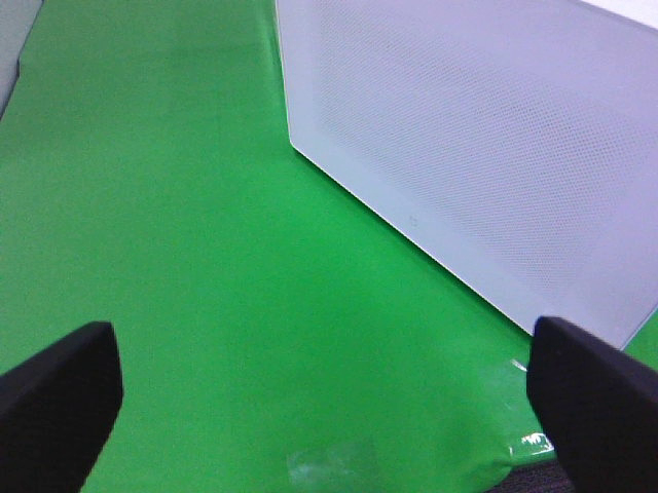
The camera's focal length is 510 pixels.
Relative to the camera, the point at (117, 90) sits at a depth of 64.5 cm.
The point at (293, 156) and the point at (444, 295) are 22.5 cm apart.
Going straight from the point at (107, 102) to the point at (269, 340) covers 40.2 cm.
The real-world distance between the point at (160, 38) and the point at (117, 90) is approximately 13.2 cm.
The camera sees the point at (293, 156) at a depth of 54.5 cm.
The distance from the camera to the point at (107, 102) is 62.8 cm.
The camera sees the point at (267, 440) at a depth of 34.7 cm.
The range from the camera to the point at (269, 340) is 39.8 cm.
